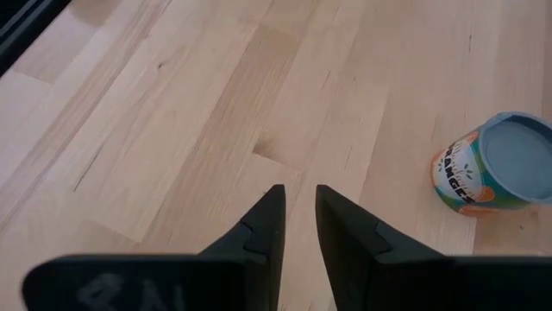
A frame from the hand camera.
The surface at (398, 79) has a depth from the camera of 0.266 metres.
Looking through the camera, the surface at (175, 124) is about 0.237 metres away.
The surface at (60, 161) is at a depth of 0.221 metres.
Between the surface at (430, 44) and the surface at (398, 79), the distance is 0.060 metres.
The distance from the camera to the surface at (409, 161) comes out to 0.237 metres.
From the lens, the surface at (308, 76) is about 0.262 metres away.
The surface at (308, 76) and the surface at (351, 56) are 0.050 metres apart.
